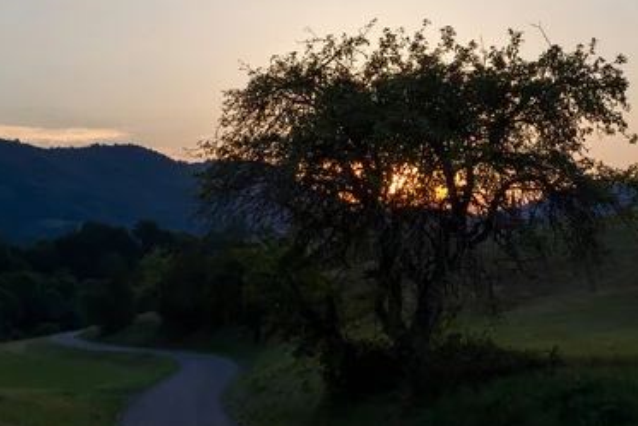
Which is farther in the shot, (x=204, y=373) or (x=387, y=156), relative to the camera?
(x=204, y=373)

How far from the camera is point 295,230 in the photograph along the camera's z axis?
24917 mm

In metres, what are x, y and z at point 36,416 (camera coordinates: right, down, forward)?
(-9.03, 6.51, 29.78)

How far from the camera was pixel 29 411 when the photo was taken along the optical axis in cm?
3187

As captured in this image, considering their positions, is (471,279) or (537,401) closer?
(537,401)

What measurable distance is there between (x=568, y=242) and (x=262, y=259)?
801 cm

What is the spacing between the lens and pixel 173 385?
172ft

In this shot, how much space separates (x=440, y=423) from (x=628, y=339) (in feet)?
38.6

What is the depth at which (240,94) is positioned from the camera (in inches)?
936

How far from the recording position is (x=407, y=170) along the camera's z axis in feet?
73.2

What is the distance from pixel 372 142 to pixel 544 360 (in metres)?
6.60

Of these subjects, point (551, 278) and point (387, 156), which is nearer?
point (387, 156)

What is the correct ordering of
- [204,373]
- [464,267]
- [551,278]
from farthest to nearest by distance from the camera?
1. [204,373]
2. [551,278]
3. [464,267]

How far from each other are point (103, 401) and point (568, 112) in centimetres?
2809

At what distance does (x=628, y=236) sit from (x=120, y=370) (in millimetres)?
38363

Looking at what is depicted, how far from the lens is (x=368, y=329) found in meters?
39.2

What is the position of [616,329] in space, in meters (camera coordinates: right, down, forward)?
(11.02, 4.30, 34.59)

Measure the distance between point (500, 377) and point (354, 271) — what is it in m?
5.77

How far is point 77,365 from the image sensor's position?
76653 millimetres

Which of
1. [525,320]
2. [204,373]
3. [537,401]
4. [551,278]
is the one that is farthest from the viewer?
[204,373]

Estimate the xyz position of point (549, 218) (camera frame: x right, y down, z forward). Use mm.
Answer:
(5820, 129, 23553)

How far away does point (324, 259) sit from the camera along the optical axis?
25.3 meters

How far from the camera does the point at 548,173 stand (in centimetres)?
2276
